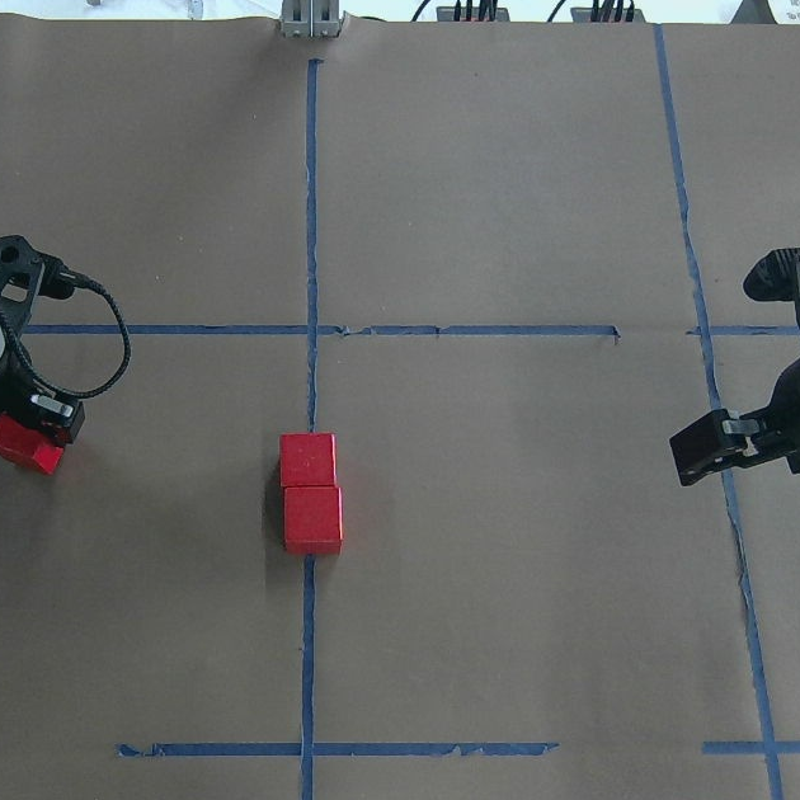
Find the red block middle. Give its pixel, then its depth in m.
(306, 457), 0.794 m
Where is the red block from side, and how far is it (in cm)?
(313, 514), 77.9 cm
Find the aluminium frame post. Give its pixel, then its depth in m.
(310, 8), 0.992 m
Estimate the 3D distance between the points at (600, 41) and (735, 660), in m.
0.70
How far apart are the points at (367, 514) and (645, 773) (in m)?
0.33
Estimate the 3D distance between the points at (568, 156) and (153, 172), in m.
0.46
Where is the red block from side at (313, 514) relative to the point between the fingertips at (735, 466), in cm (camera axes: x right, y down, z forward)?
-33.1, 4.5, 8.8
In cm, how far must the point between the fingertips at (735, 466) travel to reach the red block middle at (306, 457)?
35.2
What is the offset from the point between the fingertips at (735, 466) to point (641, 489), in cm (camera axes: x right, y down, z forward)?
-1.9, 2.7, 15.4
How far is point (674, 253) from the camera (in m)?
0.94
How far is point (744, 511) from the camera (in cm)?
82.9
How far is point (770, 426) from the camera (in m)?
0.58
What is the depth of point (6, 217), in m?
0.94
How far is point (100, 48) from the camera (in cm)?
102.3
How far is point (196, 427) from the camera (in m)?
0.86
